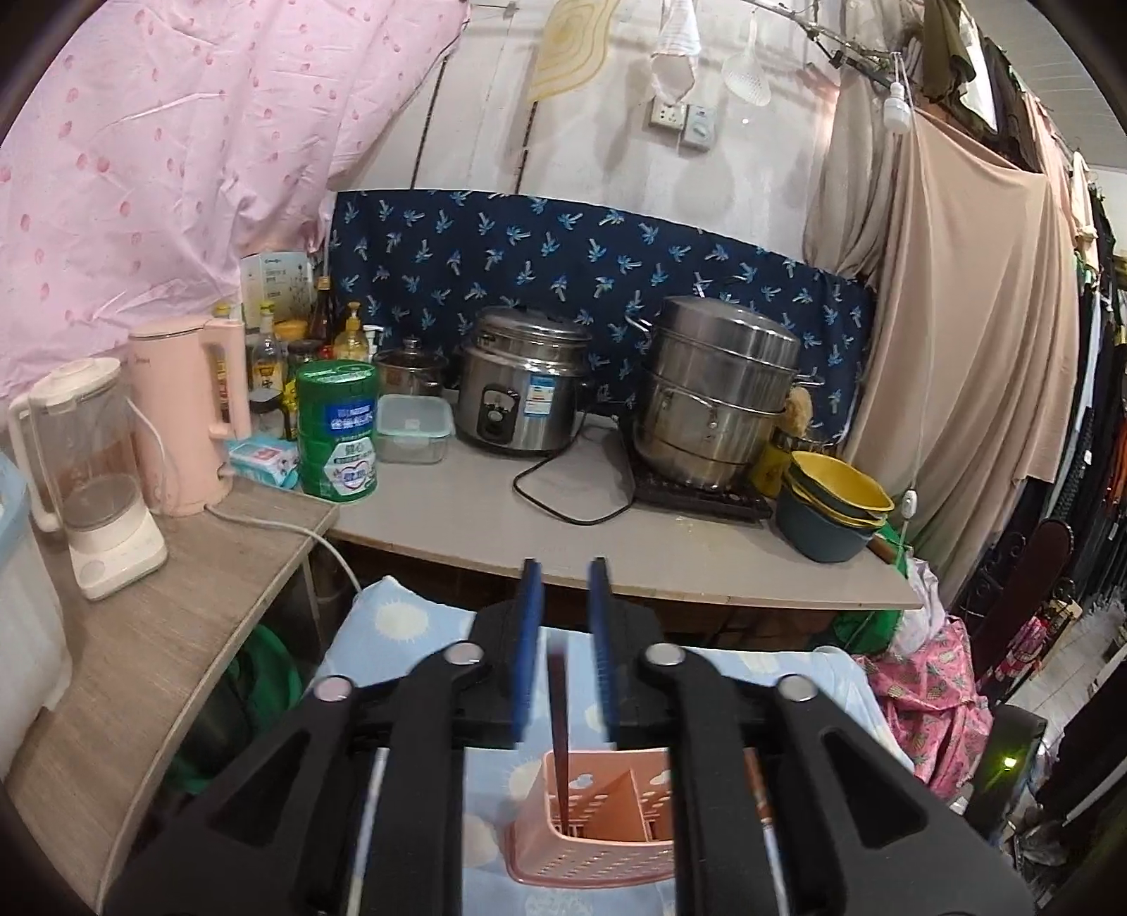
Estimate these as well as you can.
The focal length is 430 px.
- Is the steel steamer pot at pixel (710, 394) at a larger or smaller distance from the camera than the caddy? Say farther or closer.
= farther
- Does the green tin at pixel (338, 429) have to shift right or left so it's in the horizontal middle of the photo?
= right
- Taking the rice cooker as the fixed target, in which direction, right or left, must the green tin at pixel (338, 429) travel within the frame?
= right
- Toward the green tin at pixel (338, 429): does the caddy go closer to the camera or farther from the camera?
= farther
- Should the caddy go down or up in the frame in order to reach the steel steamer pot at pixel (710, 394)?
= up
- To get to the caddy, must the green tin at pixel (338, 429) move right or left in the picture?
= right
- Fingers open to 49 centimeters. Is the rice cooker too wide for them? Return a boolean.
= false
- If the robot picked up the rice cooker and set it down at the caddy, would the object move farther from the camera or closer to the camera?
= closer
